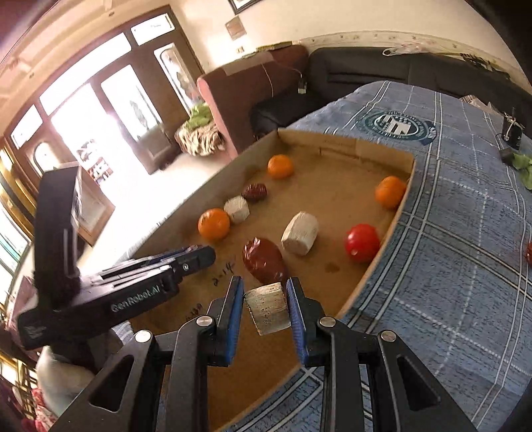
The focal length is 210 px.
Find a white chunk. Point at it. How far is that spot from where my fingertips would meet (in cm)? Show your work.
Where the fingertips would meet: at (264, 285), depth ≈ 12.9 cm
White chunk: at (300, 234), depth ≈ 16.1 cm
Ahead = object depth - fingertip depth = 16.1 - 12.9 = 3.2 cm
Right of the fingertips ≈ 2.9 cm
Down from the fingertips ≈ -3.2 cm
Distance = √(ahead² + right² + down²) = √(3.2² + 2.9² + (-3.2)²) = 5.4 cm
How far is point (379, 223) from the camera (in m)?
0.169
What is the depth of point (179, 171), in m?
2.339
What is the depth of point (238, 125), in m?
1.363
